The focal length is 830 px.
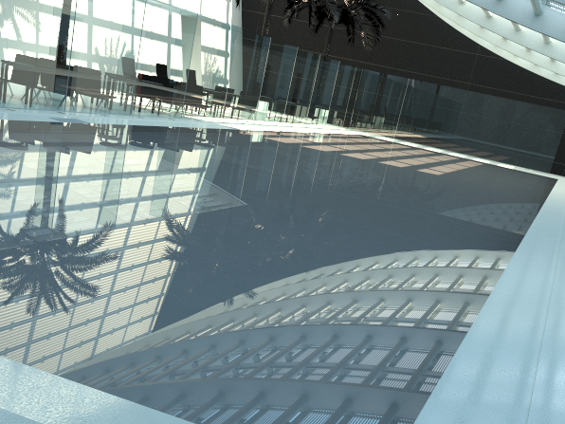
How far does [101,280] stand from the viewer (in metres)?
5.80

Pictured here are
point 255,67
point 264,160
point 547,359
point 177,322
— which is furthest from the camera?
point 255,67

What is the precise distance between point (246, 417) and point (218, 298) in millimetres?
2145

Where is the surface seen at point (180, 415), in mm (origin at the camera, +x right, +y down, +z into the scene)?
(-473, 932, 3744)

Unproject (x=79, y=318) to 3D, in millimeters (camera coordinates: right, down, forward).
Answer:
(-1208, 614, 4862)

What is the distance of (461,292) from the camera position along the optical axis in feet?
26.5

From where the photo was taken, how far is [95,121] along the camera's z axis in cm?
1762

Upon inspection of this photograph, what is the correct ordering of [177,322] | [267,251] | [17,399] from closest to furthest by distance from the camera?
[17,399] < [177,322] < [267,251]

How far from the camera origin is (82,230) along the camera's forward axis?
7.29 m

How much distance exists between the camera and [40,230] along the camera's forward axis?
6.94 meters

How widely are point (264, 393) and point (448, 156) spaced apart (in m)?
32.0

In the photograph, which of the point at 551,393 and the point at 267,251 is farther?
the point at 267,251

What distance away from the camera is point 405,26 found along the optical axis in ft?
134

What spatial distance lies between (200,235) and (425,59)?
112 ft

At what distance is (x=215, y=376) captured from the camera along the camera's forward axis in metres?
4.37

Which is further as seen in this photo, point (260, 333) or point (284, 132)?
point (284, 132)

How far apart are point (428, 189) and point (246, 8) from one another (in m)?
26.8

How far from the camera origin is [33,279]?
5467mm

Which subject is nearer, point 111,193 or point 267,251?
point 267,251

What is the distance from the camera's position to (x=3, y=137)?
12.3 m

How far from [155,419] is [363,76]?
123 feet

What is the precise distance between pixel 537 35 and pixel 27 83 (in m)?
16.4

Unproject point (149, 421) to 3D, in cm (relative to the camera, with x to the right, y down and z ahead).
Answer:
(-59, 92, 358)
